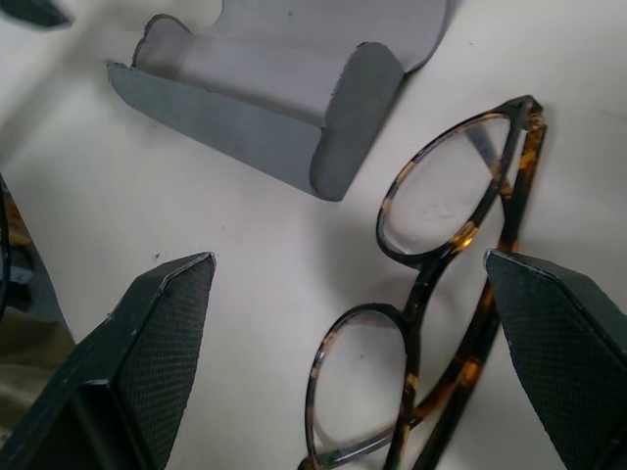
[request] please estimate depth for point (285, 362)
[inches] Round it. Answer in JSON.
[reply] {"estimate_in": 5}
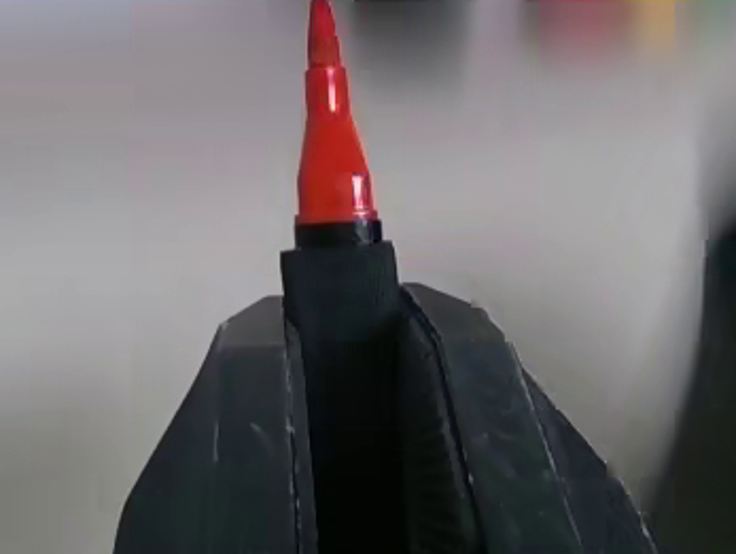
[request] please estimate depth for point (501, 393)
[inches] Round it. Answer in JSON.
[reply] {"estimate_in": 3}
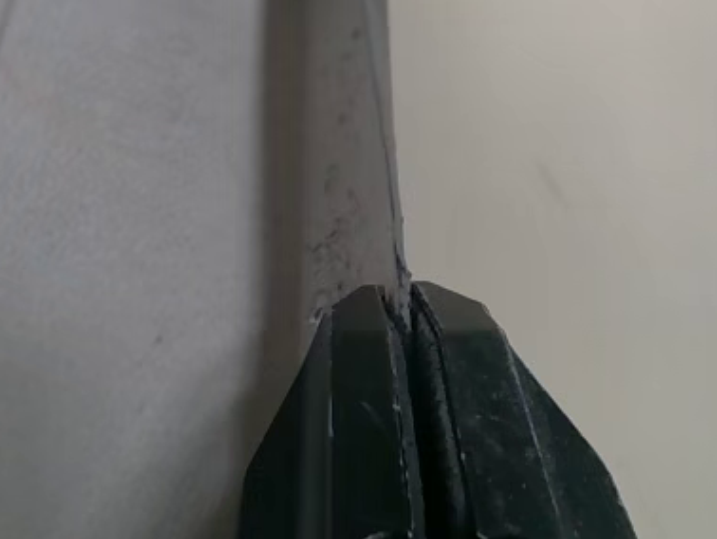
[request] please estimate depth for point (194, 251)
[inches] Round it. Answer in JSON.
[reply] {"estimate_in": 4}
